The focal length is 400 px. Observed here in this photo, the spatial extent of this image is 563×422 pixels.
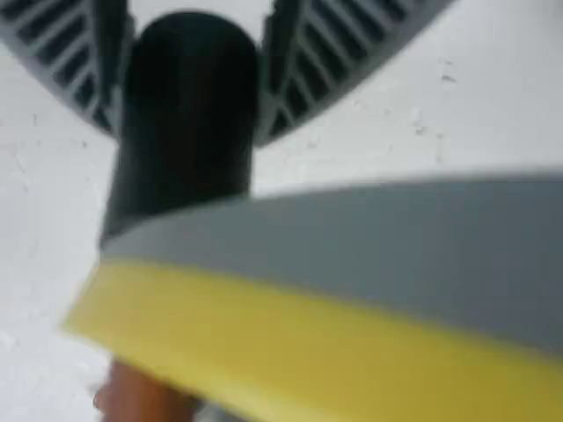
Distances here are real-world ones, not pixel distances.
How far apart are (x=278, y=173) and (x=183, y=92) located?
21.8cm

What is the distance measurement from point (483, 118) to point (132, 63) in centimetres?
32.3

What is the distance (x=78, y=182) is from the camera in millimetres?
295

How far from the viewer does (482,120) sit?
33.9 centimetres

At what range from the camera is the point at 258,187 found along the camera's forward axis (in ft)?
0.971

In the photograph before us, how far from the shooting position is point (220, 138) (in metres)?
0.087

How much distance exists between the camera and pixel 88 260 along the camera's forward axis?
0.262 meters

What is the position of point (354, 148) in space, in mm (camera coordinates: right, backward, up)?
(52, -320, 51)

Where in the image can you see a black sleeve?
(186, 132)

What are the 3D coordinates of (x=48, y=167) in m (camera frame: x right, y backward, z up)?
(-0.183, -0.302, 0.033)

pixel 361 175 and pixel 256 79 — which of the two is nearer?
pixel 256 79

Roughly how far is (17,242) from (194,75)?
247 millimetres

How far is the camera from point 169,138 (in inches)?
3.27

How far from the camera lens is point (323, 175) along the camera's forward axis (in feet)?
0.995

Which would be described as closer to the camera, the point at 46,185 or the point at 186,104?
the point at 186,104

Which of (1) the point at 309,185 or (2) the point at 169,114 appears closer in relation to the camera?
(2) the point at 169,114

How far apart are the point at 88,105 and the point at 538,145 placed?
13.55 inches

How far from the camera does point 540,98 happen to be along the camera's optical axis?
0.358 metres
